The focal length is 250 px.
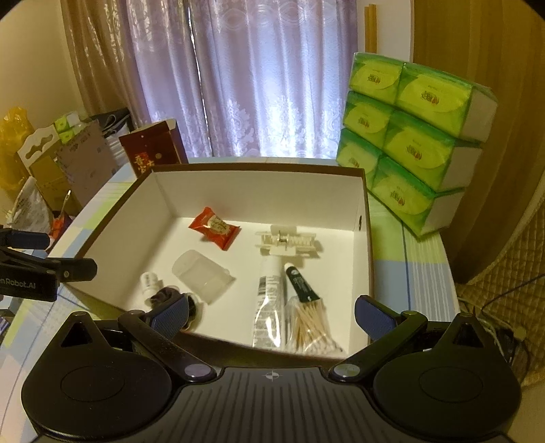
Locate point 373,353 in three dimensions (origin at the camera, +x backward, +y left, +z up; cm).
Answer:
(-6.3, -2.9, -3.4)

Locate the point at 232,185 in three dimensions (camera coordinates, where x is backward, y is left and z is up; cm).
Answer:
(-37.8, 6.0, 7.6)

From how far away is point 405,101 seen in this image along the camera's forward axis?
0.31 metres

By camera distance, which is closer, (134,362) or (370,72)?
(134,362)

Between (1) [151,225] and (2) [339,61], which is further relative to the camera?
(2) [339,61]

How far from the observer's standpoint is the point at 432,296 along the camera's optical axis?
11.67 inches

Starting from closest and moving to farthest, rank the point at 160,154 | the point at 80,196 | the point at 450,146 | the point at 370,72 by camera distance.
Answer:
the point at 450,146
the point at 370,72
the point at 160,154
the point at 80,196

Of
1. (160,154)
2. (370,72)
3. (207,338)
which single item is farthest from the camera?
(160,154)

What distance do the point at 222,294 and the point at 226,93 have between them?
1.26 meters

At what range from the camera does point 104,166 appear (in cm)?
115.1

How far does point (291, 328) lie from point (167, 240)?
269 mm

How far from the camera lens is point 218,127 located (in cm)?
137.6

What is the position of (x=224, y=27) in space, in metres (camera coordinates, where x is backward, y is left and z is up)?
(-0.958, 0.242, 1.061)

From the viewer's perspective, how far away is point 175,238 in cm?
42.4

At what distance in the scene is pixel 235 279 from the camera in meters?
0.35

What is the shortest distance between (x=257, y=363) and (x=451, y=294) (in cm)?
29.0

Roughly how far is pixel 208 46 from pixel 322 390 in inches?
57.89

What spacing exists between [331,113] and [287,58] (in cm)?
36.9

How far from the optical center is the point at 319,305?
29.5 cm

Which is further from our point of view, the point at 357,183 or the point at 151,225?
the point at 151,225

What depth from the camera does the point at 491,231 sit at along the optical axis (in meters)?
0.58

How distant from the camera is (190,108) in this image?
1.29 m
